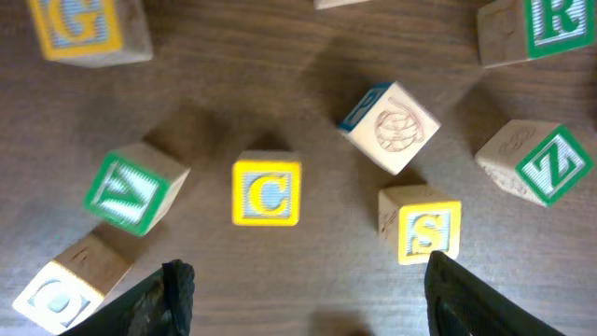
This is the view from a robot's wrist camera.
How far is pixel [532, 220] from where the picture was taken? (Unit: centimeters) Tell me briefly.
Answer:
From the lens, pixel [532, 220] is about 18.4 centimeters away.
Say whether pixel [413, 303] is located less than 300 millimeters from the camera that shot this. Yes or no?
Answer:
yes
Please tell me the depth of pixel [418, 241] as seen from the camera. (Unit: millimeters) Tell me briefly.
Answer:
From the lens, pixel [418, 241] is about 148 millimeters away.
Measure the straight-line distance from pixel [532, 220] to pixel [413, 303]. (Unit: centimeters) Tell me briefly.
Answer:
Taking depth into account, pixel [532, 220] and pixel [413, 303] are 8.9 centimeters apart.
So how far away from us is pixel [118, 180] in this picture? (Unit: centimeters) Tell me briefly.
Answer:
In this image, the depth of pixel [118, 180] is roughly 13.3 centimeters.
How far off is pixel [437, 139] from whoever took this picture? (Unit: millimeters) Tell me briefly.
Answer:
Pixel [437, 139] is at a depth of 171 millimeters.
